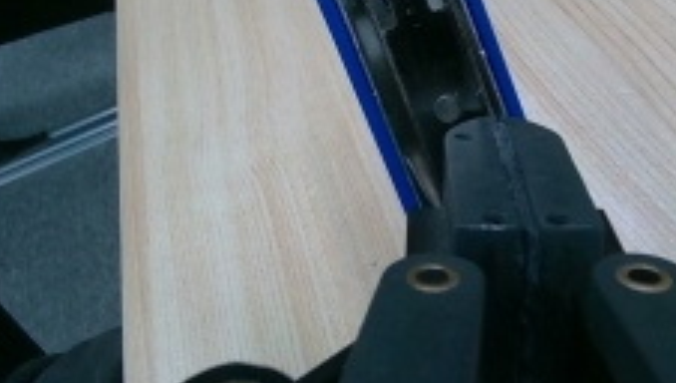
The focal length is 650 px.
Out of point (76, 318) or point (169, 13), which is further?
point (76, 318)

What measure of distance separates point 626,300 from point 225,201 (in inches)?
7.35

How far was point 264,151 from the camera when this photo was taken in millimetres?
249

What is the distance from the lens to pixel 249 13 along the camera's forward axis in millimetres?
309

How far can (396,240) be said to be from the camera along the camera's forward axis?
0.204 meters

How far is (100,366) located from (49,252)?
1.006m

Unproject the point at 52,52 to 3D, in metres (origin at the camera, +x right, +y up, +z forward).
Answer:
(-0.676, 0.339, 1.658)

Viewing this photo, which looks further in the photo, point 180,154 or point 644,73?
point 180,154

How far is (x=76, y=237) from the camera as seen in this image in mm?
1229

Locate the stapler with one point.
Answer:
(408, 28)

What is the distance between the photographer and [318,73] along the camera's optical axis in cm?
26.6

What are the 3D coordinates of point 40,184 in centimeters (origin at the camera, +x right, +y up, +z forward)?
(-56.3, 2.0, 135.6)

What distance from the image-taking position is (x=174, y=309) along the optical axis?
21.8 cm

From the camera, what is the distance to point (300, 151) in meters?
0.242

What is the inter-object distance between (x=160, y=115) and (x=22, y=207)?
116.3 centimetres

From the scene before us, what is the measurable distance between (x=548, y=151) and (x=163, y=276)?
16.0cm

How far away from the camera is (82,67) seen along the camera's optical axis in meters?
1.579

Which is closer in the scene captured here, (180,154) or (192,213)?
(192,213)
